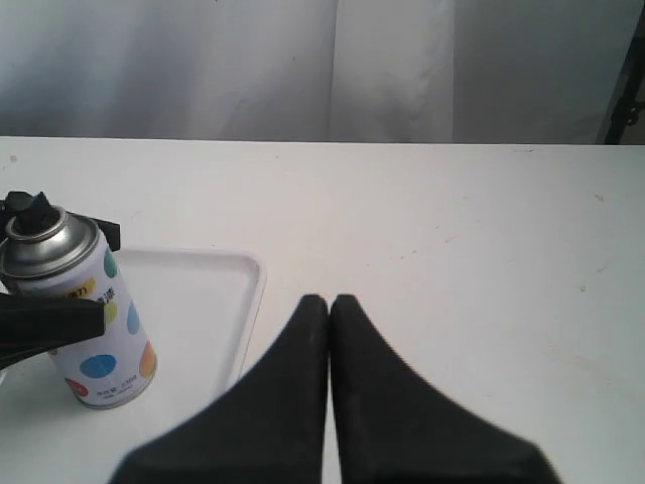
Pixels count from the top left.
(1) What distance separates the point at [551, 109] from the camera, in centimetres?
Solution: Roughly 79.2 centimeters
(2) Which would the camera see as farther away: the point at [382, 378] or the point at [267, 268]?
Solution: The point at [267, 268]
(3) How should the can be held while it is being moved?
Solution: By its sides, without pressing the top
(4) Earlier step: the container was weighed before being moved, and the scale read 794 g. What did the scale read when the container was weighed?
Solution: The scale read 794 g.
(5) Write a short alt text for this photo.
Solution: A black gripper holds a tilted can with colourful spots over a pale tray.
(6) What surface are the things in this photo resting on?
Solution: A plain white tabletop
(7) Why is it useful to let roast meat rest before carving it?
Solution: Resting helps the meat keep more of its juices when it is cut.
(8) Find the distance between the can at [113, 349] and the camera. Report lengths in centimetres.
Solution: Roughly 33.0 centimeters
